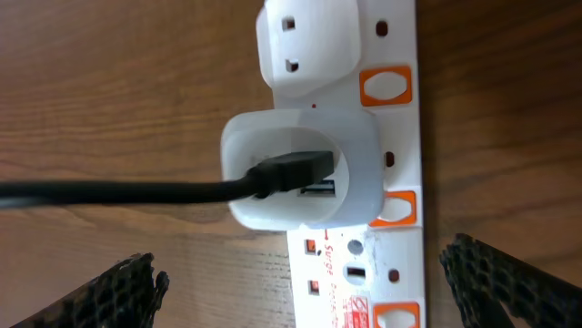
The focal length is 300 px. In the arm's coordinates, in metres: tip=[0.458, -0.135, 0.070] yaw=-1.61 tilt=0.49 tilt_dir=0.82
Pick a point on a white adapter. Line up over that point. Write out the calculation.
White adapter: at (264, 135)
Going straight down, the gripper lands at: (330, 222)
Gap right in the picture ≈ -0.018 m
Gap up in the picture ≈ 0.043 m
Picture right, in the arm's axes = (cos(yaw), sin(yaw)) = (cos(-1.61), sin(-1.61)) = (-0.039, -0.999)
Picture up, in the arm's axes = (-sin(yaw), cos(yaw)) = (0.999, -0.039)
Move = gap right × picture right + gap up × picture up = -0.018 × (-0.039, -0.999) + 0.043 × (0.999, -0.039) = (0.044, 0.016) m
Target = tip + move = (0.458, -0.135) + (0.044, 0.016) = (0.502, -0.119) m
Distance to move = √(0.044² + 0.016²) = 0.047 m
Lined up before the move (within 0.02 m)? 0.047 ≥ 0.02, so no
